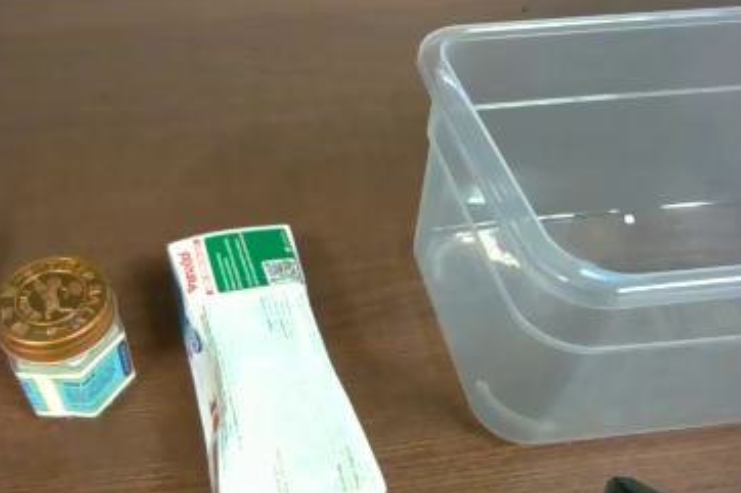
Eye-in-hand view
I want to know how far the jar at column 60, row 332 is from the container at column 674, row 254. Roughly is fine.
Answer: about 27 cm
How wide is the jar, for grasping purposes? Roughly is fine.
Answer: about 4 cm
Compare the depth of the jar and the container at column 674, row 254. Which is farther?
Answer: the container
So how long's the jar? Roughly is fine.
Answer: about 6 cm
